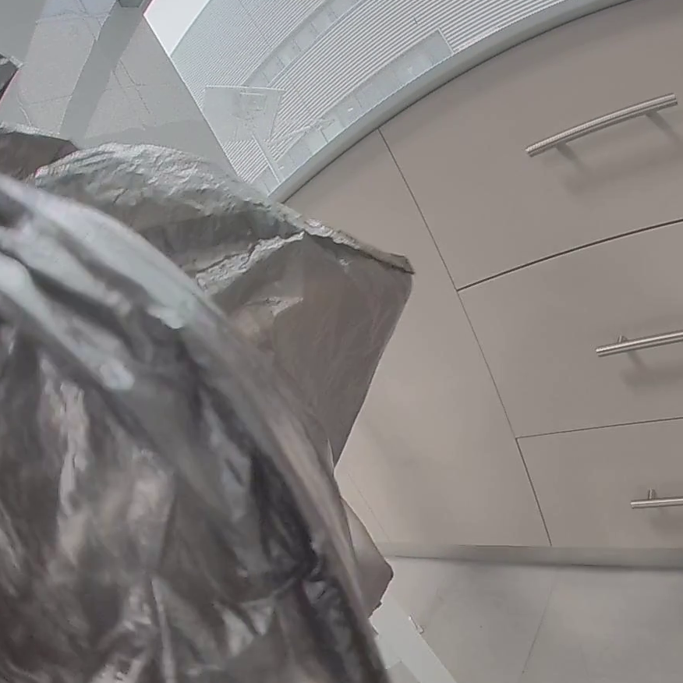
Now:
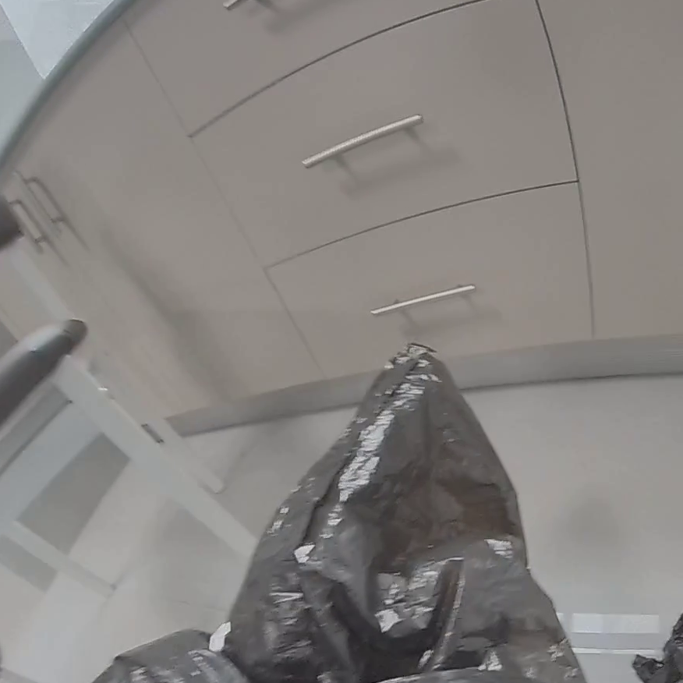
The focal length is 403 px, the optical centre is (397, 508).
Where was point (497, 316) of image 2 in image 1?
out of view
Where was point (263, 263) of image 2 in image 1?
[516, 433]
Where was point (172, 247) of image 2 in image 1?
[414, 397]
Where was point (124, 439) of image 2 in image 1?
[420, 668]
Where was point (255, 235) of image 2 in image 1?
[514, 405]
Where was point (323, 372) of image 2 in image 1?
[551, 540]
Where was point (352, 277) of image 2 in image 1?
[613, 463]
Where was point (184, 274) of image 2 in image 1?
[421, 426]
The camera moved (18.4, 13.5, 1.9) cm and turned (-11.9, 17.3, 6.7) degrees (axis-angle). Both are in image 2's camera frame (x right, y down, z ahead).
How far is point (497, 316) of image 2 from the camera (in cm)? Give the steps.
Match in image 1: out of view, so can't triangulate
Depth ≈ 53.4 cm
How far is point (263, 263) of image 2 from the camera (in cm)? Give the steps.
Match in image 1: (516, 433)
Lens distortion: too large to triangulate
Depth ≈ 53.7 cm
